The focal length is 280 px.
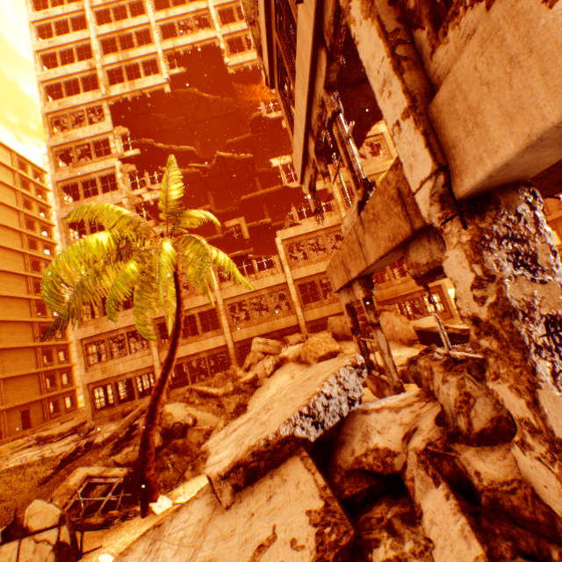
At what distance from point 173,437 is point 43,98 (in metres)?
27.9

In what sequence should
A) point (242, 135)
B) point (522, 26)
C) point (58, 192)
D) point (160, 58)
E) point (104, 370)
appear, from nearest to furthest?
1. point (522, 26)
2. point (104, 370)
3. point (58, 192)
4. point (160, 58)
5. point (242, 135)

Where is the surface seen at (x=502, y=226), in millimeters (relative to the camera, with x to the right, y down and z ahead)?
(1422, -352, 1803)

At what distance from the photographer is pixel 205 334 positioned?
1911 cm

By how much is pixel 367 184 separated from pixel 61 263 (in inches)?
275

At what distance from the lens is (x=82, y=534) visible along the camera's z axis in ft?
16.8

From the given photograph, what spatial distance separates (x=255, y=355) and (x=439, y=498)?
48.1 ft

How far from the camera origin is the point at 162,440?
8664mm

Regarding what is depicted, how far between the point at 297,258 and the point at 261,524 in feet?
84.6

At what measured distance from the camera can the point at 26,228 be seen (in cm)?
3756

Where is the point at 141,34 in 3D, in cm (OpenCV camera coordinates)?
(-1200, -2123, 2422)

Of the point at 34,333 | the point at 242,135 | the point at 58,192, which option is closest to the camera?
the point at 58,192

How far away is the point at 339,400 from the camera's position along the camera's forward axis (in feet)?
13.6

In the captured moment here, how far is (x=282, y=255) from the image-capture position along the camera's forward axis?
19703 mm

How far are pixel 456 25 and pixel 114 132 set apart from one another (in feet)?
87.1

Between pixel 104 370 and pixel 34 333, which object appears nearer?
pixel 104 370

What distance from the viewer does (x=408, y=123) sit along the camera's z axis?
2.05 meters

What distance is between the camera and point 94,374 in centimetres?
1872

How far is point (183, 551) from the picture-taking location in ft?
10.00

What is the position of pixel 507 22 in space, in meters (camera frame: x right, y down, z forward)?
(1.02, -1.16, 1.27)

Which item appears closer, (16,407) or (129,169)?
(129,169)

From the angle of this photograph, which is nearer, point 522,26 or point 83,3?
point 522,26

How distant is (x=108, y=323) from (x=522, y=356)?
72.7ft
